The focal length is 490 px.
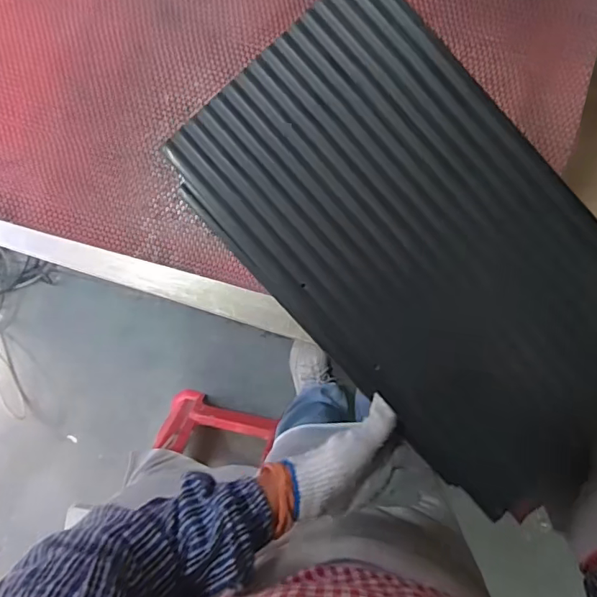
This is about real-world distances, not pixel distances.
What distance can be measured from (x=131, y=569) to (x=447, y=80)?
44.7 centimetres

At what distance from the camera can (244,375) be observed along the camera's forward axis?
4.406 feet

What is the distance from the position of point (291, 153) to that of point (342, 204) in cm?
6.2

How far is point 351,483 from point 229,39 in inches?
19.13

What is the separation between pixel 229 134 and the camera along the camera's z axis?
0.423 meters

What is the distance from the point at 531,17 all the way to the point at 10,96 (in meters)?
0.575

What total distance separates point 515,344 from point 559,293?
59 millimetres

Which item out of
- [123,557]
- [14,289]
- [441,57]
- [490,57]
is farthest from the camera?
[14,289]

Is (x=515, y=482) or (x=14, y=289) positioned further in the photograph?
(x=14, y=289)

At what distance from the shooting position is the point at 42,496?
4.481ft

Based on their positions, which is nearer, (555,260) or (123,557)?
(123,557)

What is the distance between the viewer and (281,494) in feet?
1.454

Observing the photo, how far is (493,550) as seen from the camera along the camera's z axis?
1.249 meters

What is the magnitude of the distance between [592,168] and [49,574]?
4.182 ft

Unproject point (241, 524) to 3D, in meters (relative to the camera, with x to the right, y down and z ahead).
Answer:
(-0.045, 0.181, 0.399)

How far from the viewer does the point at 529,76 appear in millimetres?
512

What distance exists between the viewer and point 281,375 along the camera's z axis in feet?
4.298

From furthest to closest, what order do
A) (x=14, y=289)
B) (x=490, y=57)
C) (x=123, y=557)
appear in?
(x=14, y=289) → (x=490, y=57) → (x=123, y=557)

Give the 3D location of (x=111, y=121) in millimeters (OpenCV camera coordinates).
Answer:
(-211, -201, 557)

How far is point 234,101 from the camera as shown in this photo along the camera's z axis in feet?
1.383

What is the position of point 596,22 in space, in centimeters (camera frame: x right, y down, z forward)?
(30.6, -28.3, 48.7)

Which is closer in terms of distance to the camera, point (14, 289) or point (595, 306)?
point (595, 306)

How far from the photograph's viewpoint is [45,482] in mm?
1370
